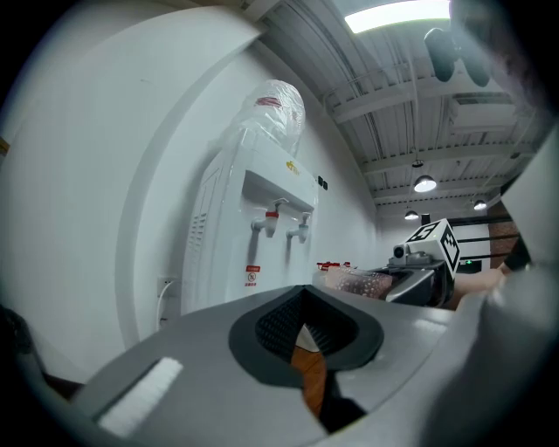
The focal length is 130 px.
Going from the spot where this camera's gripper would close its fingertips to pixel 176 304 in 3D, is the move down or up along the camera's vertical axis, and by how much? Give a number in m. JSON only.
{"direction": "down", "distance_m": 0.299}

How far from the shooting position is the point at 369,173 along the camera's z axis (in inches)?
121.96

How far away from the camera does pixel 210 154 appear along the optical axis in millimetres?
577

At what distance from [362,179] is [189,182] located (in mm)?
3816

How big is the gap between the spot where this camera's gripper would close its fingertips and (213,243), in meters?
0.143

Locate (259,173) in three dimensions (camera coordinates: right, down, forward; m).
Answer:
(-0.044, -0.098, 0.247)

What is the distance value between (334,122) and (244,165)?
2.464 m

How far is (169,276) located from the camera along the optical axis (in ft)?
1.387

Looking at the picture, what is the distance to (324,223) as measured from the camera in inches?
55.05

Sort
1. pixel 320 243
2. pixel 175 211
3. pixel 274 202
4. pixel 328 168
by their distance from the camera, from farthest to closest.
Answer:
1. pixel 328 168
2. pixel 320 243
3. pixel 175 211
4. pixel 274 202

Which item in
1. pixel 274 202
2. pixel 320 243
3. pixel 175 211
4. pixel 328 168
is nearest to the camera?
pixel 274 202

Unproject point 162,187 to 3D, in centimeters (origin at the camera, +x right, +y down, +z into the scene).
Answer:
(-50.6, -15.0, 42.8)

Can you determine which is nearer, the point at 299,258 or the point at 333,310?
the point at 333,310

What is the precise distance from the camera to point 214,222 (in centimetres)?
20.7

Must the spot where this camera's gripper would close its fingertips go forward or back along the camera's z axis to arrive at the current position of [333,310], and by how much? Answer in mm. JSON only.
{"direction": "back", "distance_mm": 44}

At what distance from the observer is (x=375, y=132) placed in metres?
2.074

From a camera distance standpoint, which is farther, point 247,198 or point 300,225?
point 300,225

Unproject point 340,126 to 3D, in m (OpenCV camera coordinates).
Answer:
(1.084, -1.817, 2.017)

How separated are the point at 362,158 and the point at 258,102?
3650 millimetres

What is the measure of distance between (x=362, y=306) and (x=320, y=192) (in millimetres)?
1425

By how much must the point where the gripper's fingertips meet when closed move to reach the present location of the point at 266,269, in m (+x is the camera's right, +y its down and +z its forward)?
(-0.044, 0.055, 0.185)

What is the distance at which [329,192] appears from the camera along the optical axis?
1547 millimetres

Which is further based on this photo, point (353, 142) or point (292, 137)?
point (353, 142)

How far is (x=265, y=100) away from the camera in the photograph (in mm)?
366

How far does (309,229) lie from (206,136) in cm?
69.5

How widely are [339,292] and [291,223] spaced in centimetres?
28.5

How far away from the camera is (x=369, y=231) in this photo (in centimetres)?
343.7
